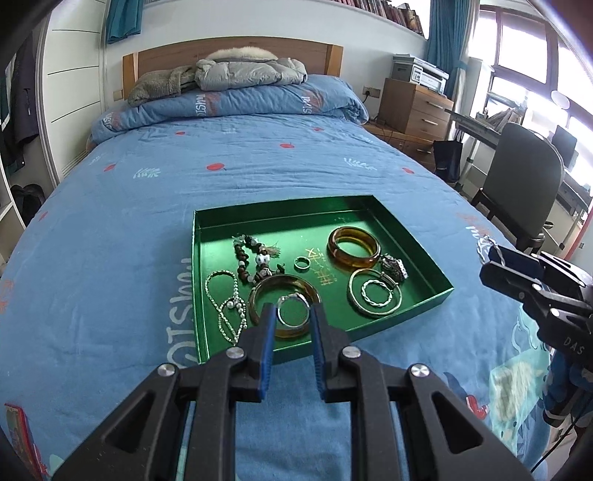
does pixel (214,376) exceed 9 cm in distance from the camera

No.

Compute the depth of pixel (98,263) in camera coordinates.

It's about 24.7 cm away.

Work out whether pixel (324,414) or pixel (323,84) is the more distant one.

The more distant is pixel (323,84).

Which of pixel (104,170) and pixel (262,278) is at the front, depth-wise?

It's pixel (262,278).

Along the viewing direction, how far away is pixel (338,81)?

Roughly 114.9 cm from the viewpoint.

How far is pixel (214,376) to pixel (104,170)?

Around 74.6 cm, point to point.

